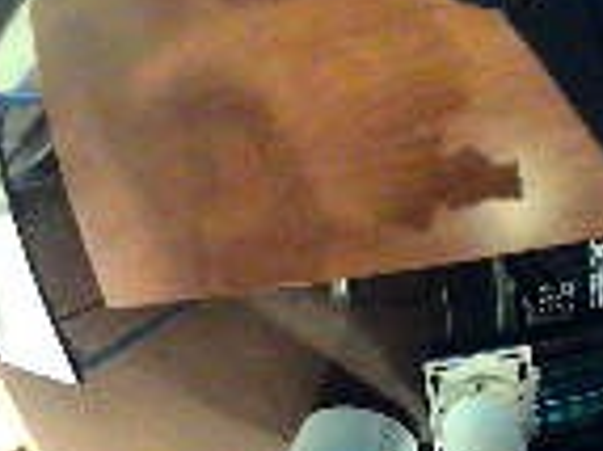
Q: Give the pixel coordinates of the table.
A: 276,107
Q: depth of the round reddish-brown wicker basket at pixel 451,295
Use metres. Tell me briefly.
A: I can't spot any round reddish-brown wicker basket.
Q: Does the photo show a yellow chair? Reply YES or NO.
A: NO
